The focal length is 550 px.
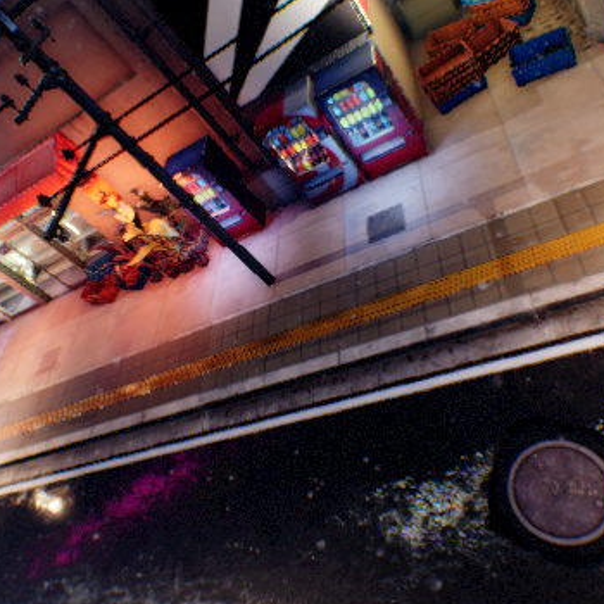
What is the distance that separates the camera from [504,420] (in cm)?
683

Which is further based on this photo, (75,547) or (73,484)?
(73,484)

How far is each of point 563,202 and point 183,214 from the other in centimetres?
777

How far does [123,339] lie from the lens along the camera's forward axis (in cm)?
1208

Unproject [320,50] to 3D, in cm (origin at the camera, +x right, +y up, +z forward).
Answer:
(29, 423, 890)

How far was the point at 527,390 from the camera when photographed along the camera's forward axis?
687 centimetres

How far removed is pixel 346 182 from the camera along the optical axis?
1027 cm

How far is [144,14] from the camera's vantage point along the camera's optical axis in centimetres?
827

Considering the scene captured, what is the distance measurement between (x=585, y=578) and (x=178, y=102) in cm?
912

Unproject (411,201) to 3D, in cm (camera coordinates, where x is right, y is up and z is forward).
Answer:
(184, 176, 939)

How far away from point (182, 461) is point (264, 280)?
3396 millimetres

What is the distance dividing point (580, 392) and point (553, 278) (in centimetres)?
147

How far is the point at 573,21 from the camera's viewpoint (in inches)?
377

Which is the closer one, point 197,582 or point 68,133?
point 197,582

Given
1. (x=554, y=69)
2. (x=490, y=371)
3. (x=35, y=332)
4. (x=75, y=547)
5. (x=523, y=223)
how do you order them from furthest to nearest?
(x=35, y=332)
(x=75, y=547)
(x=554, y=69)
(x=523, y=223)
(x=490, y=371)

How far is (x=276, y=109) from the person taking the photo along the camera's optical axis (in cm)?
941

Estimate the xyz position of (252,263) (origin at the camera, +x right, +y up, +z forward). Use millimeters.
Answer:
(-903, 735, 9806)

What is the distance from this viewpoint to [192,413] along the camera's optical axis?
32.2ft

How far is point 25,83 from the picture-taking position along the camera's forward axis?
641cm

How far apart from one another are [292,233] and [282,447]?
420cm

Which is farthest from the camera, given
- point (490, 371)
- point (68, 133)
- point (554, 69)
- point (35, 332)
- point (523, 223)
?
point (35, 332)

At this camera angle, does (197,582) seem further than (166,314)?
No

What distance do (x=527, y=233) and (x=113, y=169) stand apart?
8136mm
